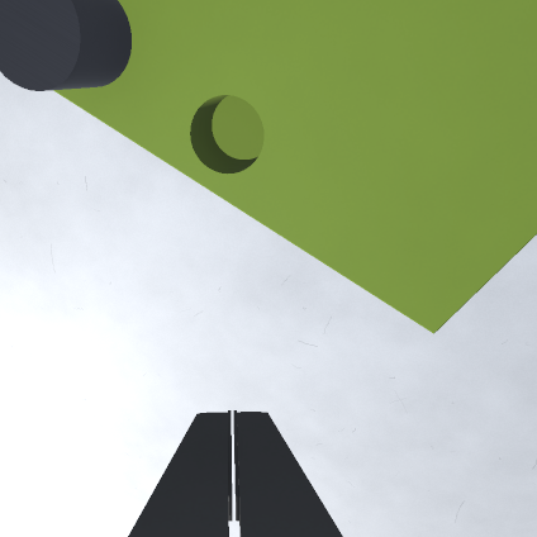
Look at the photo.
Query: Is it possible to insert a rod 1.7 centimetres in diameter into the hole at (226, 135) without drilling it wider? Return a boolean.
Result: True
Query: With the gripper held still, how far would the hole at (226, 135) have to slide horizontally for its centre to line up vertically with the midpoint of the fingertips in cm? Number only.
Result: 6.9
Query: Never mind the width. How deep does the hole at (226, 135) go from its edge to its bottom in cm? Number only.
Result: 2.5
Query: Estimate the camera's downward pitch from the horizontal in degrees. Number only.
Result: 64
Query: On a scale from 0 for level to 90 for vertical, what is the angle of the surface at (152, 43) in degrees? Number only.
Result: 0
